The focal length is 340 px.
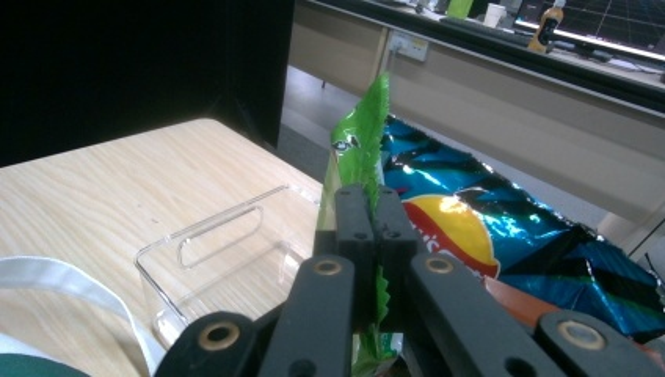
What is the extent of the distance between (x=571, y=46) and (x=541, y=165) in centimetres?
53.6

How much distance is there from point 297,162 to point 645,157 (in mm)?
1304

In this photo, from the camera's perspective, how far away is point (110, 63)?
1092 millimetres

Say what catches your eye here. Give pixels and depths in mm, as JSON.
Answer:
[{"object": "wall socket", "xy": [411, 44], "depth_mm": 1367}, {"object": "lit monitor", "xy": [620, 18], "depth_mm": 1255}]

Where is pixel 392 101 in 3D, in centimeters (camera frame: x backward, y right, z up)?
(-153.4, 27.2, 39.6)

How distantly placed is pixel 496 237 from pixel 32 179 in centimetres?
47.7

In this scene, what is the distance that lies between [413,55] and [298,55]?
631 mm

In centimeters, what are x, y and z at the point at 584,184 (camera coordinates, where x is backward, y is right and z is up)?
(-121.1, 90.1, 1.7)

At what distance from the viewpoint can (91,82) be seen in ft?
3.535

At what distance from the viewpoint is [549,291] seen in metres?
0.136

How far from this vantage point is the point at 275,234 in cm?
38.0

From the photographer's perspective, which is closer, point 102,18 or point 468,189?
point 468,189

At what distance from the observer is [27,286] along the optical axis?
232 millimetres

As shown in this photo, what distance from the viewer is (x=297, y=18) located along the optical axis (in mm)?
1651

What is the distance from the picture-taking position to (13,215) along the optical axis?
339 mm

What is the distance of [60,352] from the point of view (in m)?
0.248

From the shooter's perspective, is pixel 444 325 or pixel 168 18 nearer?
pixel 444 325

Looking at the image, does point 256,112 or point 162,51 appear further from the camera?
point 256,112
